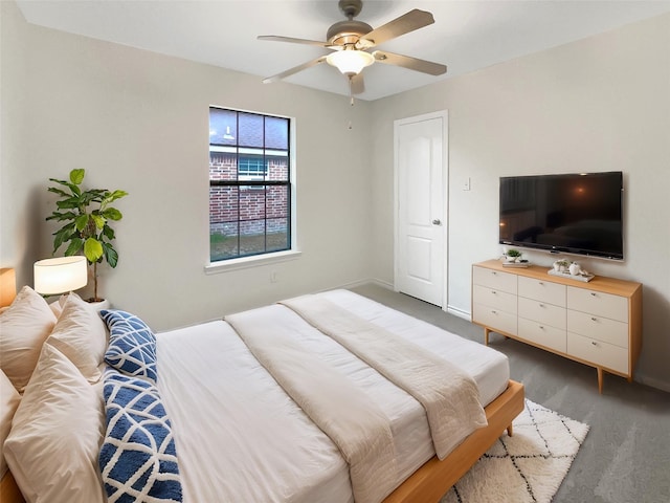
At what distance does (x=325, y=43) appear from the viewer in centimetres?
202

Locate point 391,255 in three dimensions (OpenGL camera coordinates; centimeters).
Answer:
(77, -5, -479)

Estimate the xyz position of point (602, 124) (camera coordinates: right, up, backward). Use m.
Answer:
(2.07, 0.99, -2.71)

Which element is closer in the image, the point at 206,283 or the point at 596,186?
the point at 596,186

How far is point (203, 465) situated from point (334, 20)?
2.74 metres

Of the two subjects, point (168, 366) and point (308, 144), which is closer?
point (168, 366)

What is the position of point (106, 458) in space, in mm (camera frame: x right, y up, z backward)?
(-655, -592, -999)

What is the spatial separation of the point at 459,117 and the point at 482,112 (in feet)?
0.87

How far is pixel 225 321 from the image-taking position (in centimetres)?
244

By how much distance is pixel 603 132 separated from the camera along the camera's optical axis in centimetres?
270

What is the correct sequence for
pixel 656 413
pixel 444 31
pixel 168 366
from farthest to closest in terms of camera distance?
1. pixel 444 31
2. pixel 656 413
3. pixel 168 366

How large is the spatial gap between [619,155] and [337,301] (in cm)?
239

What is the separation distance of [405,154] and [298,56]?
183 cm

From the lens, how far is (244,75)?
363 cm

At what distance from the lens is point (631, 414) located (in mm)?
2207

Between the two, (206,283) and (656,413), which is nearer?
(656,413)

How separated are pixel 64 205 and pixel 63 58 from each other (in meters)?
1.19

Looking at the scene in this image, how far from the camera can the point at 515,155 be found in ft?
10.8

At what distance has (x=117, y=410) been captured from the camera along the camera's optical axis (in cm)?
119

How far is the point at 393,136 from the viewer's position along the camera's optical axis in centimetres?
453

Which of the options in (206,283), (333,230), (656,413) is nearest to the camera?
(656,413)

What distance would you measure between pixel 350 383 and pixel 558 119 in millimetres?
2853

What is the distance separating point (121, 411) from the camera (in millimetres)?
1190
